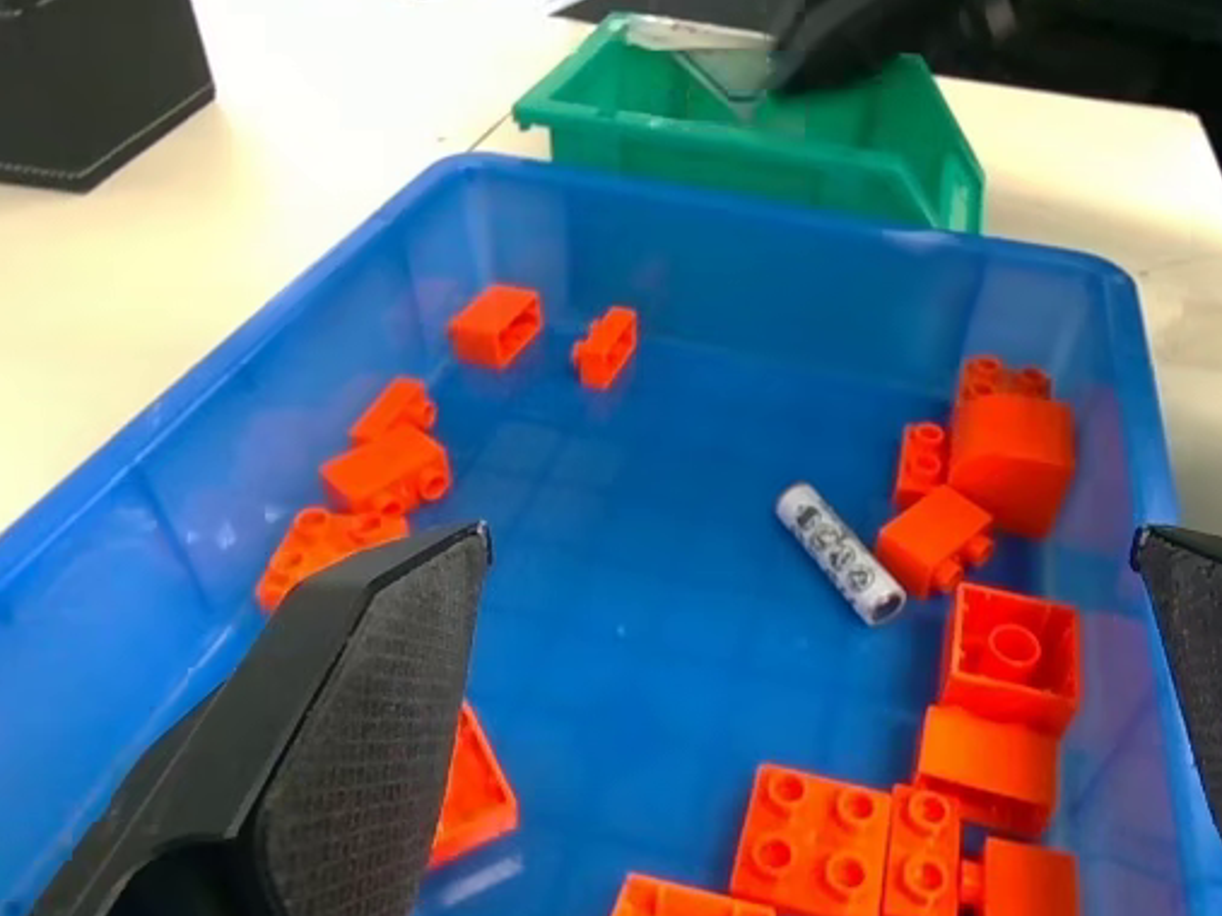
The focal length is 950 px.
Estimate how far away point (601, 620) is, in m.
0.25
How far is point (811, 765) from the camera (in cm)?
22.1
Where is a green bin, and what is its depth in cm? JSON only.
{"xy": [688, 138], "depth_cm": 32.1}
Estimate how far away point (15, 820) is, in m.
0.18
